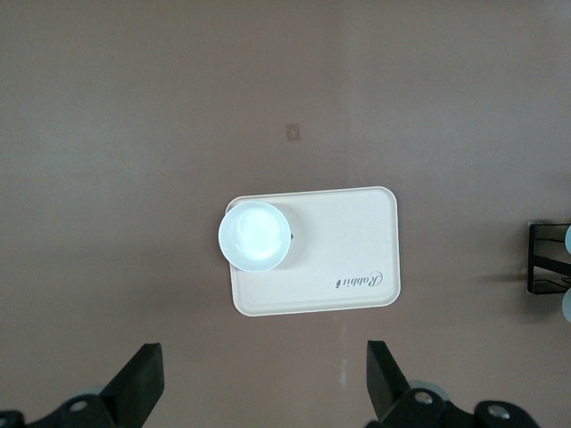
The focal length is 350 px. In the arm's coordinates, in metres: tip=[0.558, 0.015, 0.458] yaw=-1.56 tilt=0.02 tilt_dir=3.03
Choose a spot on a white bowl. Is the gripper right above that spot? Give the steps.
White bowl: pixel (254, 232)
Spot straight below the gripper: (283, 227)
Gap right in the image ~ -0.050 m
Gap up in the image ~ -0.008 m
Image right, in the arm's axes = (cos(yaw), sin(yaw)) = (cos(-1.56), sin(-1.56)) = (0.011, -1.000)
Image up, in the arm's axes = (-sin(yaw), cos(yaw)) = (1.000, 0.011)
Move = gap right * image right + gap up * image up = -0.050 * (0.011, -1.000) + (-0.008) * (1.000, 0.011) = (-0.009, 0.050) m
New position = tip + move = (0.558, 0.015) + (-0.009, 0.050) = (0.549, 0.065) m
Length of the move = sqrt((-0.009)**2 + 0.050**2) = 0.051 m
Lined up (within 0.02 m)? 0.051 >= 0.02, so no
